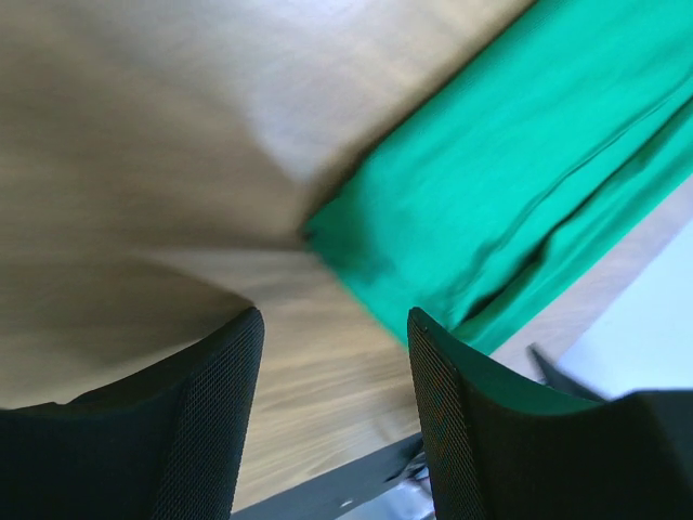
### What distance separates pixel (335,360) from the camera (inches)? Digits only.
8.2

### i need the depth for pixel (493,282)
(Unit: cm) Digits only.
25.6

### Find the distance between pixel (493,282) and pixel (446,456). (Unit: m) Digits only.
0.181

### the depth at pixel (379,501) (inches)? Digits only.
19.9

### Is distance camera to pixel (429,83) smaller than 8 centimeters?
no

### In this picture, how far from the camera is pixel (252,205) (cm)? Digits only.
11.8

